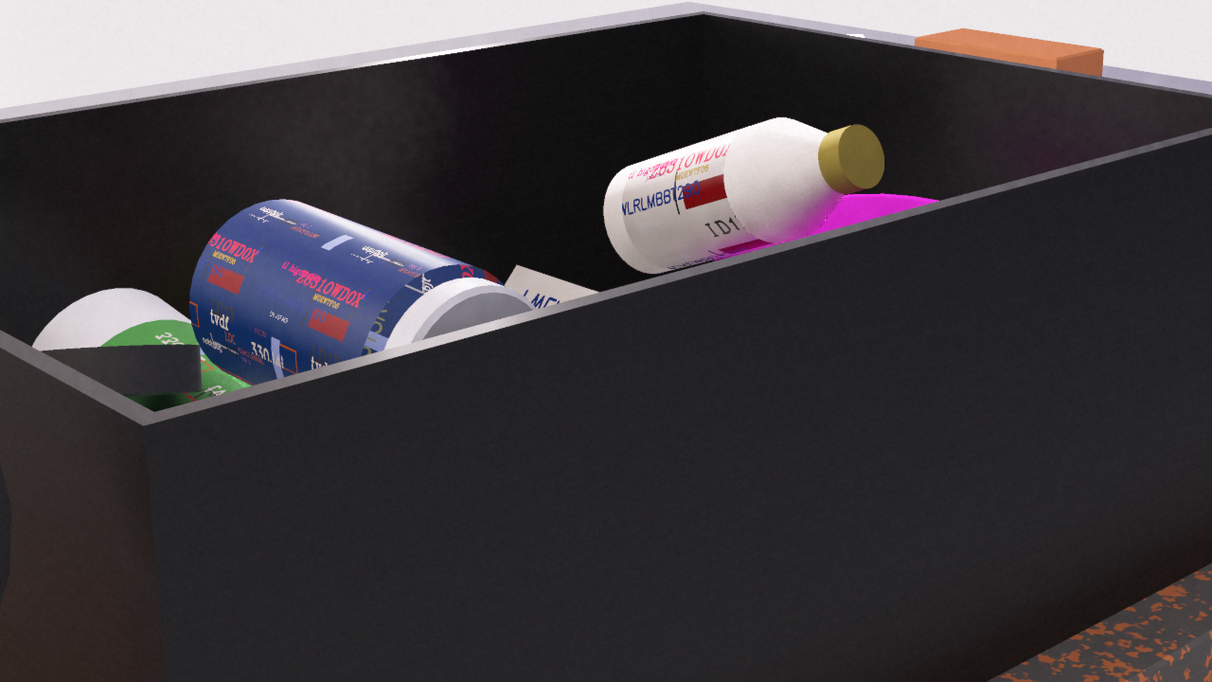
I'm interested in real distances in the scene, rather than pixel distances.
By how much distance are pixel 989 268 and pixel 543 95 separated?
0.404 meters

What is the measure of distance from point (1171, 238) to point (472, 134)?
1.318ft

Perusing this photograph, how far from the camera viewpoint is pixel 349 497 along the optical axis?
0.571 metres

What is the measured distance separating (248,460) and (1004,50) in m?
2.926

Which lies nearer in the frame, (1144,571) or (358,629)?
(358,629)

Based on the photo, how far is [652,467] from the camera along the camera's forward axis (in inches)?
25.81

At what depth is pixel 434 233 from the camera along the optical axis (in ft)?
3.507

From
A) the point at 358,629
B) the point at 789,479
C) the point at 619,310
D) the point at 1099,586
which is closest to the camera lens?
the point at 358,629

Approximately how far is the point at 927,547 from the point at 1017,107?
32.1cm

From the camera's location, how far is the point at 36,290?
917mm

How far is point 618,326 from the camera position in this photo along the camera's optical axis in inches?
24.75

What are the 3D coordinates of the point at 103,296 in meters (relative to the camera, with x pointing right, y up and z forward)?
(-0.232, 0.021, 0.885)

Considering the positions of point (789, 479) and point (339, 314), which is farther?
point (789, 479)

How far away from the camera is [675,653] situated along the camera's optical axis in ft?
2.253

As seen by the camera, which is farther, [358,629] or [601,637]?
[601,637]

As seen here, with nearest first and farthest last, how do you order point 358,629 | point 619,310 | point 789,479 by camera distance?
1. point 358,629
2. point 619,310
3. point 789,479

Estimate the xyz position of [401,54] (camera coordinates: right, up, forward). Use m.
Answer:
(-0.670, 0.936, 6.257)

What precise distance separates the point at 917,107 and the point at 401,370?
555 mm

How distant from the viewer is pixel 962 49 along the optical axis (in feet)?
11.057

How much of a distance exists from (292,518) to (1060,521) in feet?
1.326

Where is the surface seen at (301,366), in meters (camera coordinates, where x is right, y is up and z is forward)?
(-0.105, -0.009, 0.657)

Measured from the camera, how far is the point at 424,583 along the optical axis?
23.57 inches

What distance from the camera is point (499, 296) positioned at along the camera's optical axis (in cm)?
63.8
